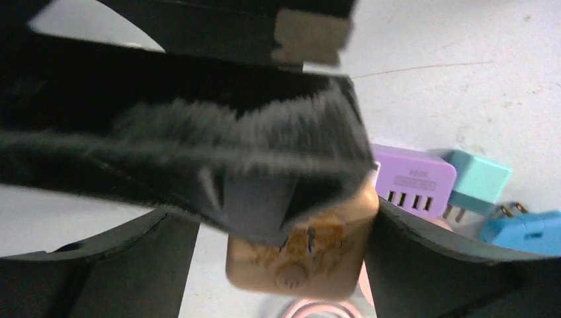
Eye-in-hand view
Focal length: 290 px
Quick one: in the image, is the blue plug near (526,232) right of the purple power strip near (417,175) or left of it?
(A) right (B) left
-> A
Say whether the blue plug near (526,232) appears up or down from the purple power strip near (417,175) in the image.
(A) up (B) down
-> B
As seen from the wrist camera, should the teal plug near (481,179) be pushed left or right so that it lines up with the gripper?
(A) right (B) left
-> B
Which direction in the image, down or up, should the teal plug near (481,179) be moved toward the blue plug near (526,232)?
(A) up (B) down
-> B
